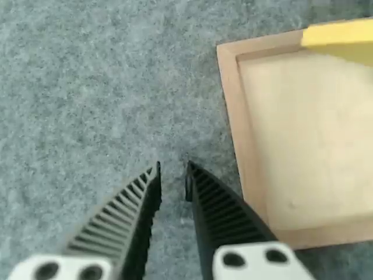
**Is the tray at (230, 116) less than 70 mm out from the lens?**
no

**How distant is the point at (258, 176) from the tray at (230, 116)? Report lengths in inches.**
Looks like 1.4 in.

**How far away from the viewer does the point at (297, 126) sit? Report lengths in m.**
The point at (297, 126) sits about 0.143 m away.

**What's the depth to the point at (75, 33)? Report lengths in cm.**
16.0 cm or so.

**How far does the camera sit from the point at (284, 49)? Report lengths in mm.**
That's 150 mm.

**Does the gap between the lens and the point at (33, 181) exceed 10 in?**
no

